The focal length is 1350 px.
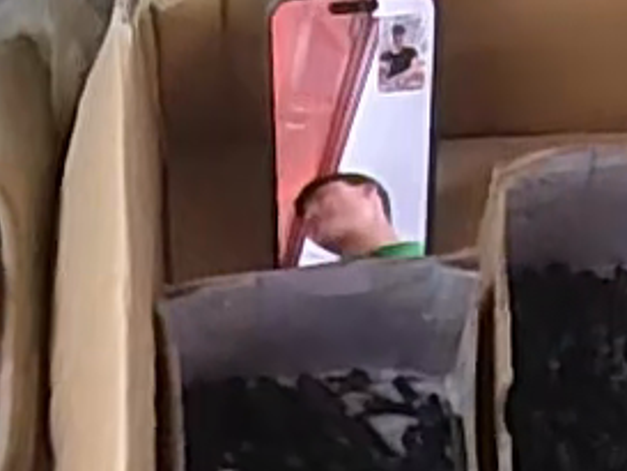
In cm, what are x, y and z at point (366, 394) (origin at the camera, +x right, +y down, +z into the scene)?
(2.3, 7.1, 60.2)

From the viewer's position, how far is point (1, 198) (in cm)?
56.5

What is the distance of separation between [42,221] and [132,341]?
133mm

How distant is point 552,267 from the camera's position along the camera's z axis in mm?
625

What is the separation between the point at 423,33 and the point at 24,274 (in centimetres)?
19.7

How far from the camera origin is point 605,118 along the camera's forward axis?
0.66 meters

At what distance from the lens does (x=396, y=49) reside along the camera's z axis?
1.814 ft

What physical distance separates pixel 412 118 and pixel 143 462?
0.644 ft

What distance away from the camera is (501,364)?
20.13 inches

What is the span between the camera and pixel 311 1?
21.24 inches

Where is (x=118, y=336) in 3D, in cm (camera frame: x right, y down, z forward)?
(-7.0, 3.6, 47.7)

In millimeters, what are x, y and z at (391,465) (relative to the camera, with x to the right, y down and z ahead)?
(33, 98, 578)

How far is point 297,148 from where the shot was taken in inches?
22.67

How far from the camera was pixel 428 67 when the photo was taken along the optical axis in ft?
1.83

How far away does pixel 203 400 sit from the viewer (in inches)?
23.20
